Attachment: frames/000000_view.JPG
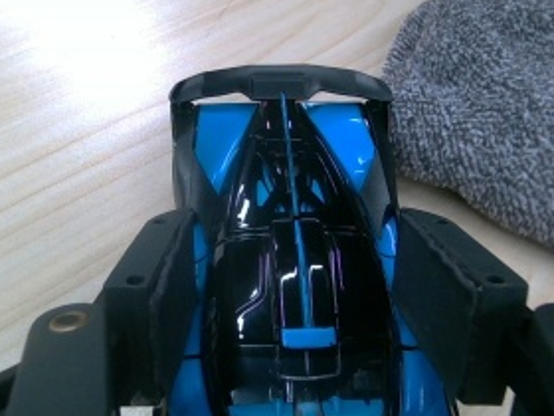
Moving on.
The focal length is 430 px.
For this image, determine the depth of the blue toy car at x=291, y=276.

Around 8.1 cm.

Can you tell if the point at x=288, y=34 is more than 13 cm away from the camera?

Yes.

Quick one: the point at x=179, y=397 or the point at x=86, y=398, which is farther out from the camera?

The point at x=179, y=397, I'd say.

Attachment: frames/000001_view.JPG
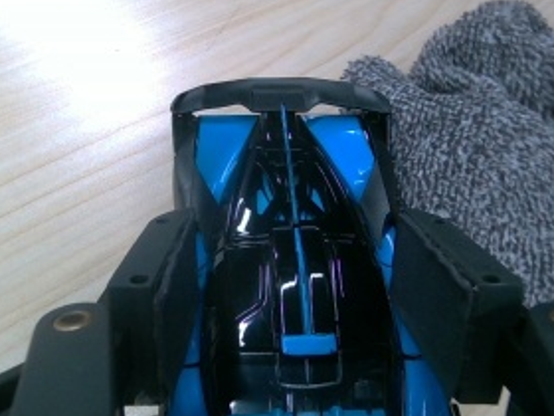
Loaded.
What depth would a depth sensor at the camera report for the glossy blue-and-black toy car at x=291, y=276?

Close to 8.2 cm.

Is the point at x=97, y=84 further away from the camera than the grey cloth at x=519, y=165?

Yes.

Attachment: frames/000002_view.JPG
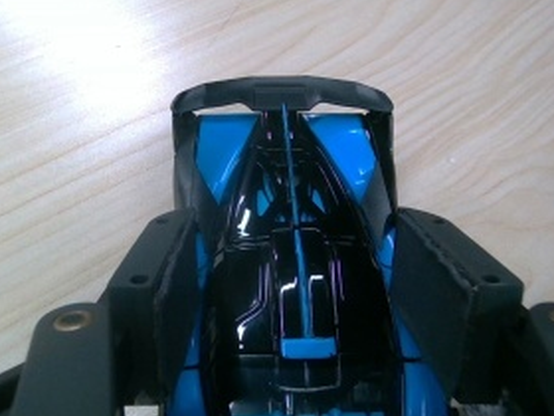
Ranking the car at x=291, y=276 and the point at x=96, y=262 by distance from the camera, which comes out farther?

The point at x=96, y=262 is further away.

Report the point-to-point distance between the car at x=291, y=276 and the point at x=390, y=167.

Approximately 4.6 cm.

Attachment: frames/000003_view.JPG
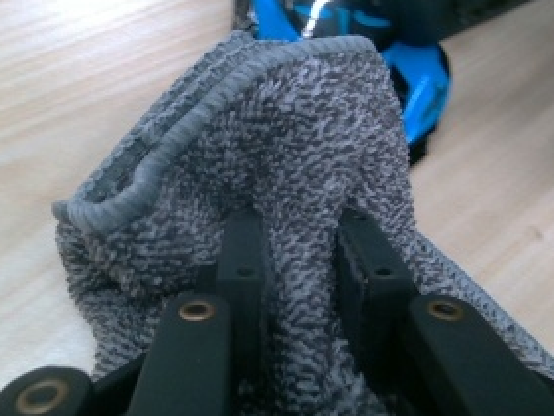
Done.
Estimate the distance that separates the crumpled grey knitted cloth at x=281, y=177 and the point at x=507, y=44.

It's about 14.9 cm.

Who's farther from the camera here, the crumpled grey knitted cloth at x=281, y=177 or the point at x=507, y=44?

The point at x=507, y=44 is deeper.

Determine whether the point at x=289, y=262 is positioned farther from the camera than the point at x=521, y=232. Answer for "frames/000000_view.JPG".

No.

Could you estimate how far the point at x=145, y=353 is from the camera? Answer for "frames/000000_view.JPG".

Looks like 6.7 cm.

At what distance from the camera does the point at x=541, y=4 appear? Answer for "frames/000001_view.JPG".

Somewhere near 25.1 cm.

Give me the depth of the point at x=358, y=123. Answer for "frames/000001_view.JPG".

Depth: 12.3 cm.

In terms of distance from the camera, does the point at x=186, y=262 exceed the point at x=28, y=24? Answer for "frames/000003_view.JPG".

No.

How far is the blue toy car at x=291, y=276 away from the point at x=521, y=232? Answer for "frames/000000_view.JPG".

Looks like 10.4 cm.

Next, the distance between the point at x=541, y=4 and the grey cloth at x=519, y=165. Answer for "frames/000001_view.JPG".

That's roughly 15.8 cm.

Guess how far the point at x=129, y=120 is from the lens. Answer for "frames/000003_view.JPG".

The camera is 13.7 cm from the point at x=129, y=120.

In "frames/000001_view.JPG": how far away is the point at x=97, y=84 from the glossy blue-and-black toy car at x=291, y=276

The distance is about 14.7 cm.

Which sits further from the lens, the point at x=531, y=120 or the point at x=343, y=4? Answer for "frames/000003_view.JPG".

Looks like the point at x=531, y=120.

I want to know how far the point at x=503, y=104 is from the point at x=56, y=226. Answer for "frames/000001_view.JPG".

Around 15.9 cm, point to point.

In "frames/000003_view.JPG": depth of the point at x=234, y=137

Roughly 9.0 cm.

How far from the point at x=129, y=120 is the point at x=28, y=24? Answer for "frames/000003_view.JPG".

I get 5.3 cm.

